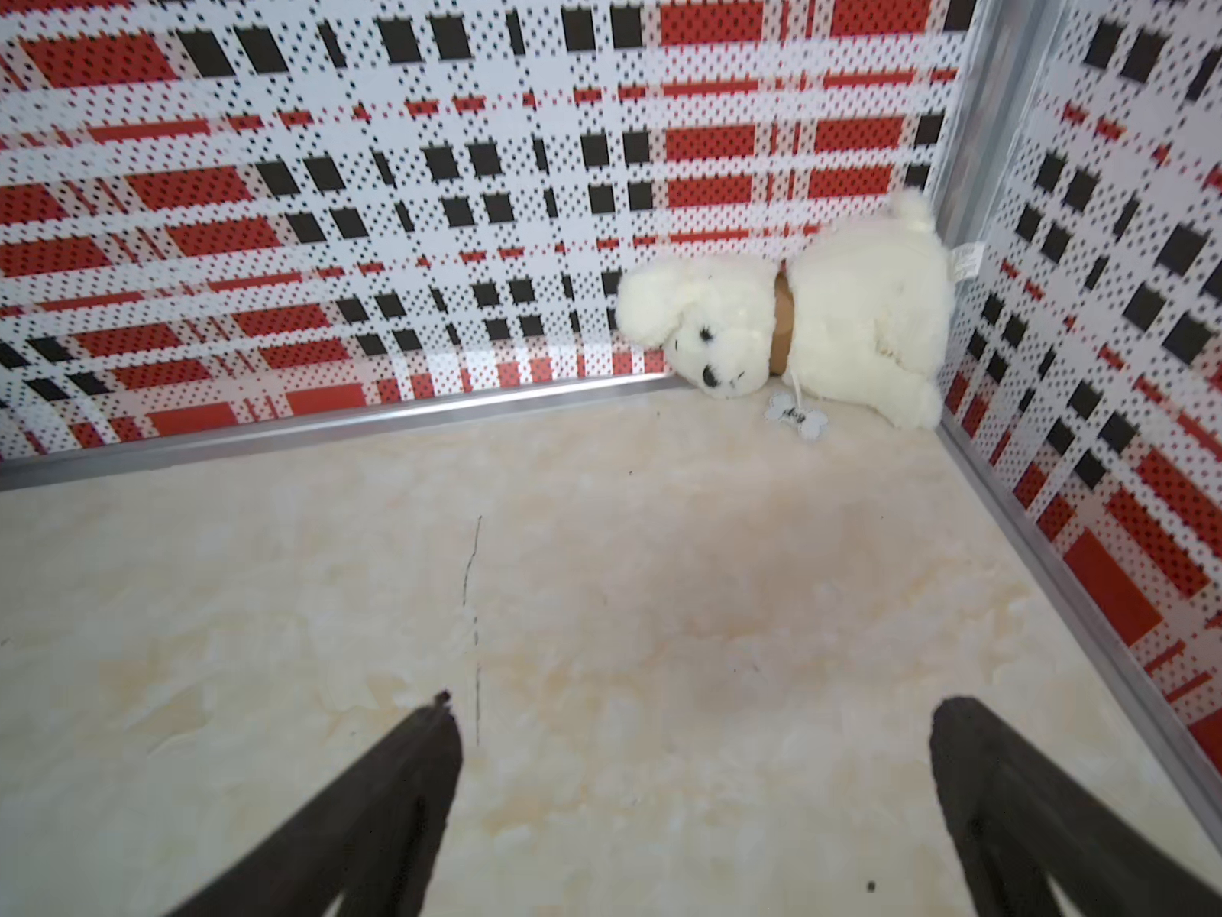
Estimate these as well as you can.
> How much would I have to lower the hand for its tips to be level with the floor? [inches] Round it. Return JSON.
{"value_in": 8}
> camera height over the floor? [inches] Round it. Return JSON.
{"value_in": 12}
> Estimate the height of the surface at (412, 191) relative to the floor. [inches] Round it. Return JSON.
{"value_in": 6}
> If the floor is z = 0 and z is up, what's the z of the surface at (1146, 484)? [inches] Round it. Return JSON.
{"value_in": 2}
